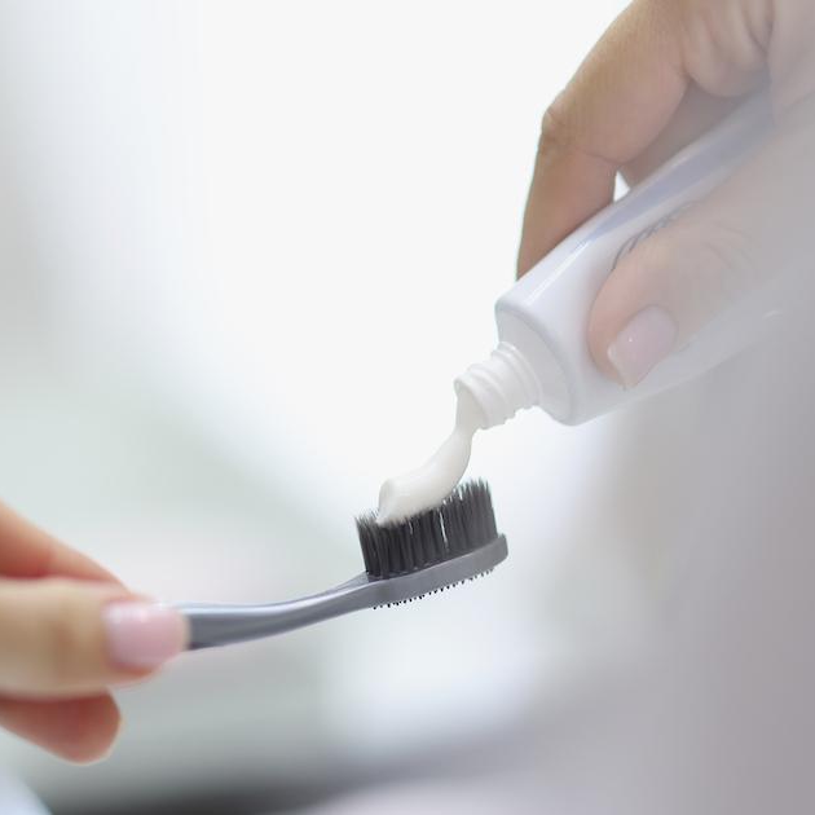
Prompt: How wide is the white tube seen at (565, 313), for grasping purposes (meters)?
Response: approximately 0.036 meters

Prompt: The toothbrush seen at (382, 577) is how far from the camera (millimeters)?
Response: approximately 337 millimeters

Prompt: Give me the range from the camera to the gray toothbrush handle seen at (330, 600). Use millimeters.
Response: approximately 323 millimeters

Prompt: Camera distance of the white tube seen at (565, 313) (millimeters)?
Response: approximately 339 millimeters

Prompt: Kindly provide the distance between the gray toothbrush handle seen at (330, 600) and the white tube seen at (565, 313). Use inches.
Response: approximately 2.9 inches

